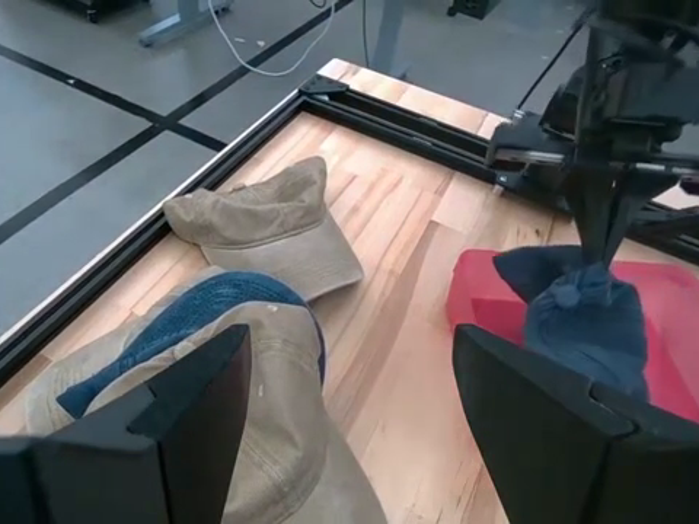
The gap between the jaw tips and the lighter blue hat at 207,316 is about 299 mm.
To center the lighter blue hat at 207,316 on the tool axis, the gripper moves 98 mm to the left and 117 mm down.
